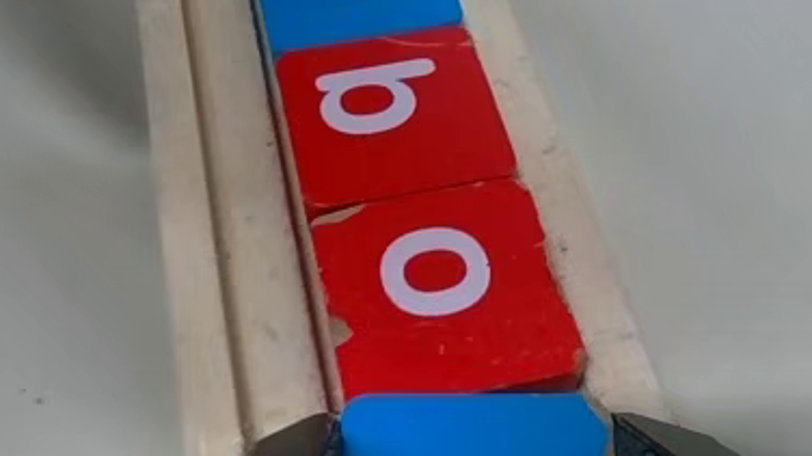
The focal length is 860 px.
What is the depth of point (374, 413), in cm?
9.1
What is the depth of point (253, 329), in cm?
10.8
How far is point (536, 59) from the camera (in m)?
0.14
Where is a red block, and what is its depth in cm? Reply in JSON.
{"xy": [391, 115], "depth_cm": 11.5}
